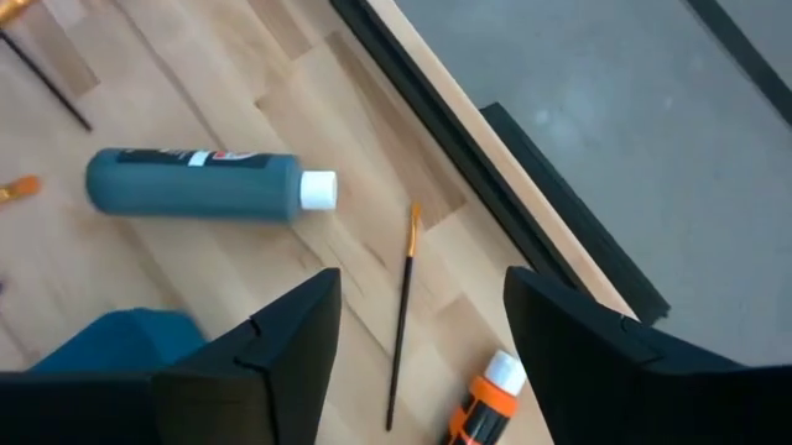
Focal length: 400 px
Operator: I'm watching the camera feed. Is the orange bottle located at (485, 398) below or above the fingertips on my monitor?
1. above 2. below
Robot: 2
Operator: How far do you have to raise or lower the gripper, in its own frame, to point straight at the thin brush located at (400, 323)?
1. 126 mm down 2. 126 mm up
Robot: 1
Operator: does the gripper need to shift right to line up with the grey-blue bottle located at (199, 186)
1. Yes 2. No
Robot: 2
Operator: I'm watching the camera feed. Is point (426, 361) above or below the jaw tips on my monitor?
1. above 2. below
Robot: 2
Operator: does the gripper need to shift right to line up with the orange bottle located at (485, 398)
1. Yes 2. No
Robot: 1
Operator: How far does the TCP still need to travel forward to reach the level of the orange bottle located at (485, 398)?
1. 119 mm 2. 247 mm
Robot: 1
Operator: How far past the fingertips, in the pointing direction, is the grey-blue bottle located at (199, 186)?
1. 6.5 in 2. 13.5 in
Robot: 1
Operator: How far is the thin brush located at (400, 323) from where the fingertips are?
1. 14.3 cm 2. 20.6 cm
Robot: 2
